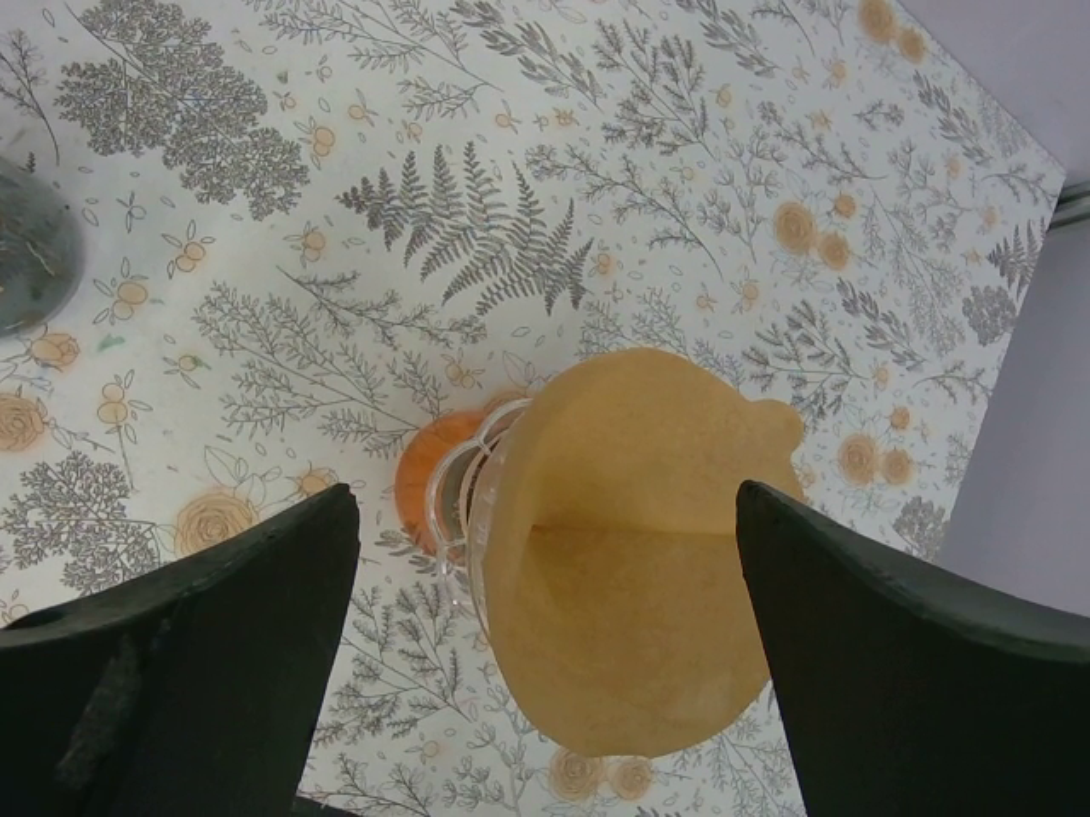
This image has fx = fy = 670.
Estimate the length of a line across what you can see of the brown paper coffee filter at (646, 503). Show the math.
True size ~ 11.0 cm
Endpoints: (600, 754), (674, 356)
Size in pixels = sqrt((674 - 600)**2 + (754 - 356)**2) = 405 px
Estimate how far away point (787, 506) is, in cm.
12.4
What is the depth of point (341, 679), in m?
0.37
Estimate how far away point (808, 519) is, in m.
0.12
